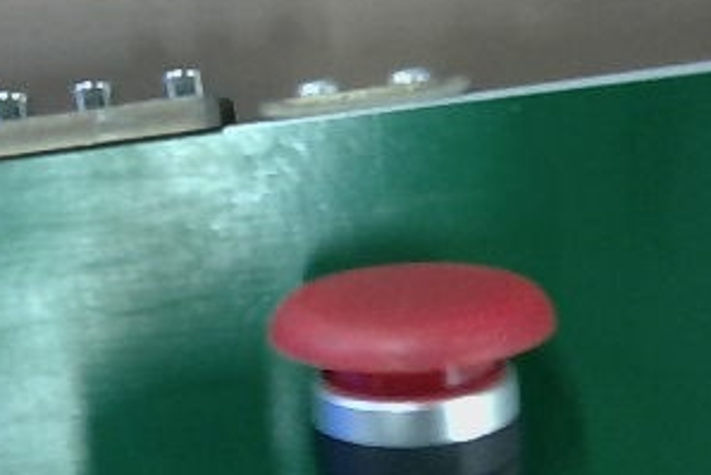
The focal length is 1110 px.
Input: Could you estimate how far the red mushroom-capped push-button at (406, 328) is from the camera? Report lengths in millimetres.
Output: 156 millimetres
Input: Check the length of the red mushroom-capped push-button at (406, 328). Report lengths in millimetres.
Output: 42 millimetres
